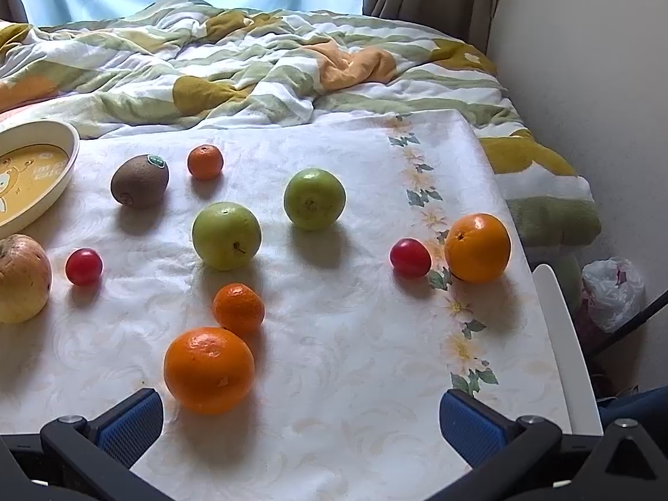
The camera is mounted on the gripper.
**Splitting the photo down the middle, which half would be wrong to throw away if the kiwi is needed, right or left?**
left

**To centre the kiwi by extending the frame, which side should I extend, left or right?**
left

